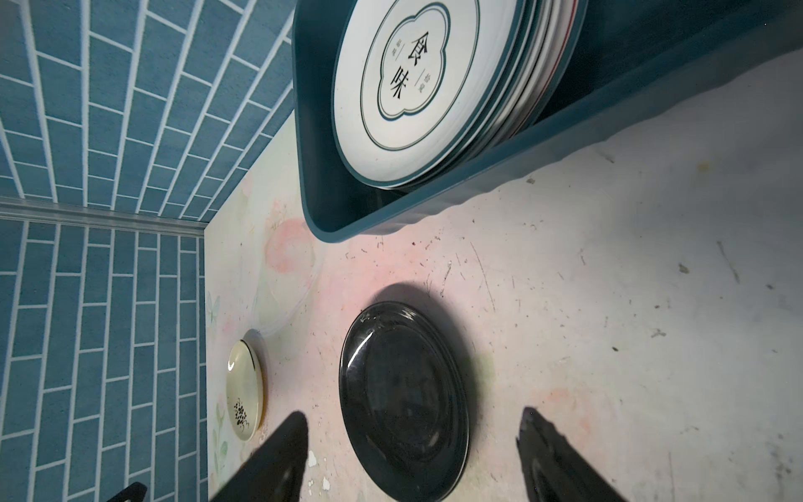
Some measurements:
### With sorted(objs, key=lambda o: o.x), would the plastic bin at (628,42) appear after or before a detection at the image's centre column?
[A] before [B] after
[B] after

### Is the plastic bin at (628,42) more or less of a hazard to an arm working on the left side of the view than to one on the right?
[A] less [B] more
[A] less

